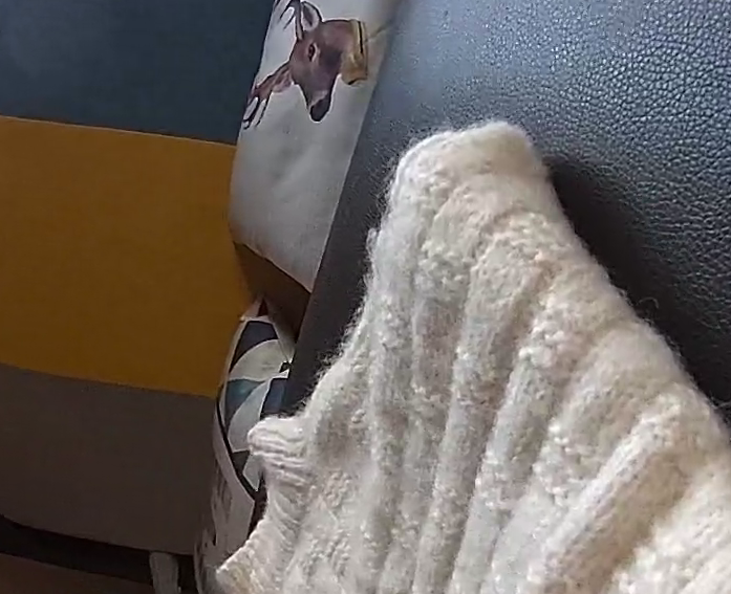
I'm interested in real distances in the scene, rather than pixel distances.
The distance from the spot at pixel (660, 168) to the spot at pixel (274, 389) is 664 mm.
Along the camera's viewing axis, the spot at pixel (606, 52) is 146 mm out.
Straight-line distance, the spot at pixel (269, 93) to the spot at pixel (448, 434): 546 mm.
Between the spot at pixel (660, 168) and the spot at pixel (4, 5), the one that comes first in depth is the spot at pixel (660, 168).
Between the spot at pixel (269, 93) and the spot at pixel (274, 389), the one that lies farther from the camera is the spot at pixel (274, 389).
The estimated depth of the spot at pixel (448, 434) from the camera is 159 mm.
